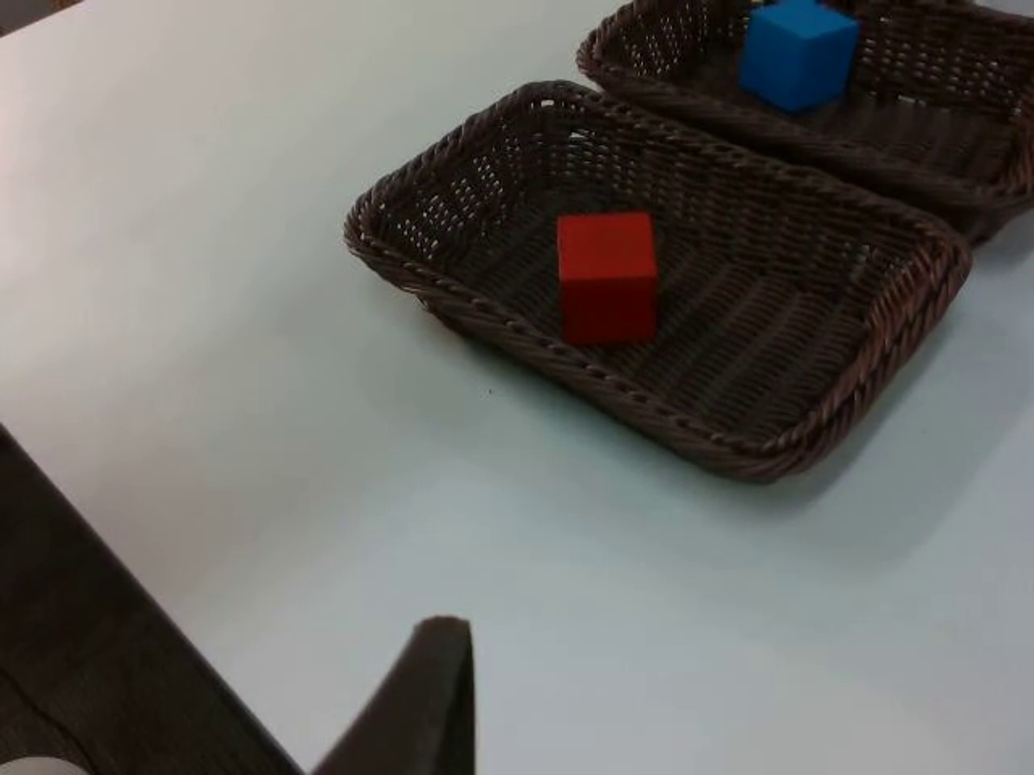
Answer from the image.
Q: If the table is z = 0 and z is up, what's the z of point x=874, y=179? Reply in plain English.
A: Point x=874, y=179 is 6.1 centimeters above the table.
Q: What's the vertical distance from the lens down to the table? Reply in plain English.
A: The camera is 38.8 centimeters above the table.
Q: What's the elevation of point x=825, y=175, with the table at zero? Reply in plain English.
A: Point x=825, y=175 is 6.6 centimeters above the table.
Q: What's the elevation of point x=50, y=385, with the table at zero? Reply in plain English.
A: Point x=50, y=385 is 0.0 centimeters above the table.
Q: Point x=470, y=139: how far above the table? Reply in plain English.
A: Point x=470, y=139 is 6.1 centimeters above the table.
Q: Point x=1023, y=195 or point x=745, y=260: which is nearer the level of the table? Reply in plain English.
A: Of point x=1023, y=195 and point x=745, y=260, point x=745, y=260 is lower.
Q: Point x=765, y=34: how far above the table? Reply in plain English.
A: Measured up from the table, point x=765, y=34 is at 6.3 centimeters.
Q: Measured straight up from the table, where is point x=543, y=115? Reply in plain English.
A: Relative to the table, the height of point x=543, y=115 is 5.2 centimeters.
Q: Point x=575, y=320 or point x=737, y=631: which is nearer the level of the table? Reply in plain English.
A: The one that's lower is point x=737, y=631.
